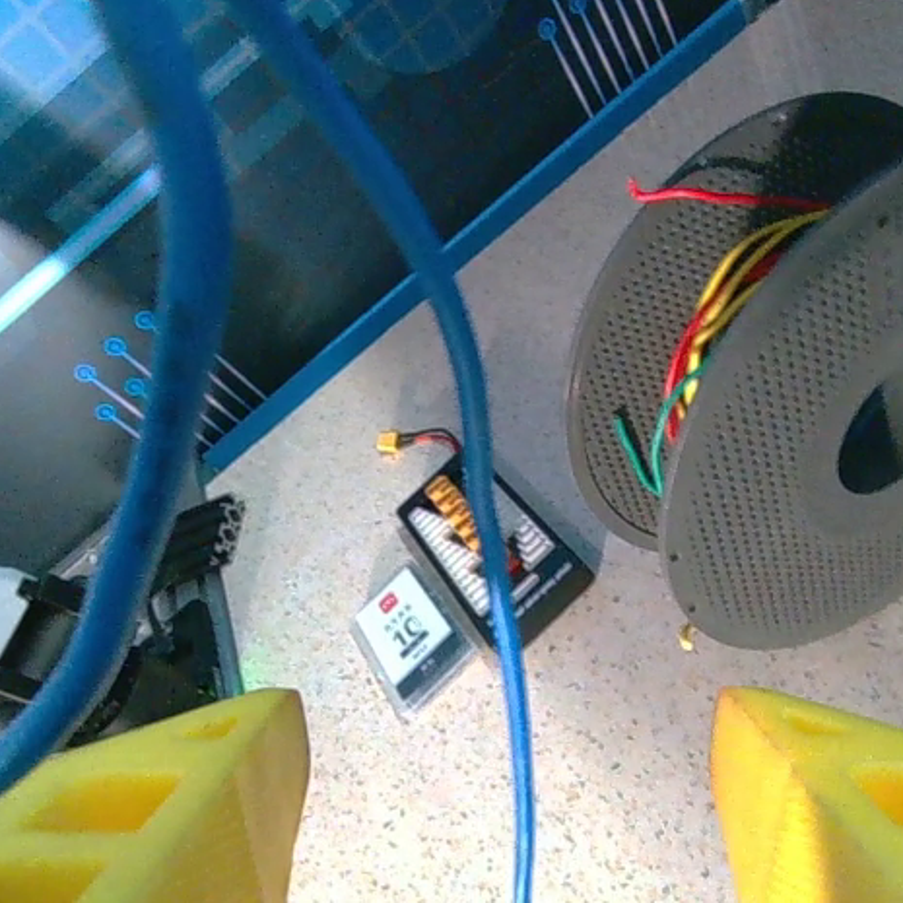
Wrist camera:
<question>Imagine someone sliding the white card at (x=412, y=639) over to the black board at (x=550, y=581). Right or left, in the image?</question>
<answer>Right.</answer>
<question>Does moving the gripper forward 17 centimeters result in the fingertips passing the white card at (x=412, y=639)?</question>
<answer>No.</answer>
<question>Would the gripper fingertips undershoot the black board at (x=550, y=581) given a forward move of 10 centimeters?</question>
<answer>Yes.</answer>
